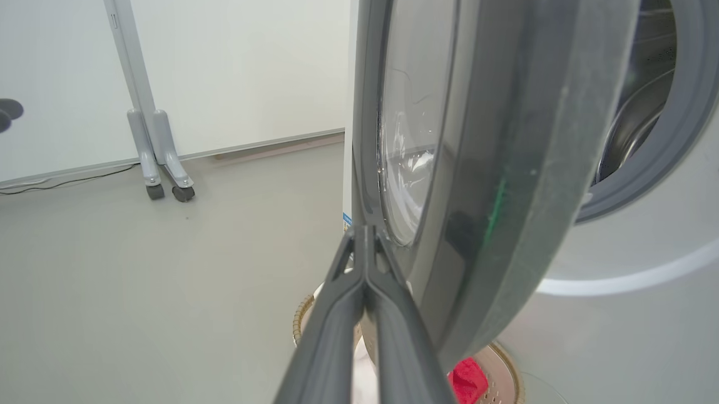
(1) Would you say the point at [133, 170] sits under 40 centimetres away from the camera? (yes/no)
Solution: No
(2) Would you say the point at [233, 118] sits under 200 centimetres away from the camera? (yes/no)
Solution: Yes
(3) Would you say the point at [291, 66] sits under 200 centimetres away from the camera? (yes/no)
Solution: Yes
(4) Would you say the point at [271, 251] sits under 180 centimetres away from the camera? (yes/no)
Solution: Yes
(5) Would you say the point at [683, 30] sits under 10 centimetres away from the camera? (yes/no)
Solution: No
(6) Would you say the point at [641, 389] sits under 50 centimetres away from the camera? (yes/no)
Solution: Yes
(7) Quick check: how far is the point at [597, 363] from the point at [271, 251] in centimetres? Reply in plain English.
Solution: That's roughly 73.0 centimetres.
